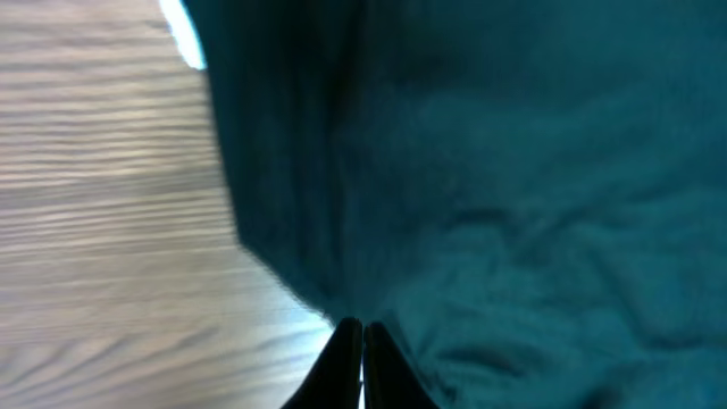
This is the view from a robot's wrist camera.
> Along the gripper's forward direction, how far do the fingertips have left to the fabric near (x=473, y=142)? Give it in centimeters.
7 centimeters.
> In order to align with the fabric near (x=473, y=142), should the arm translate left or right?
Easy: right.
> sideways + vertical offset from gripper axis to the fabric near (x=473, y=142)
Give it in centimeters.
It's 4 centimeters right and 3 centimeters up.
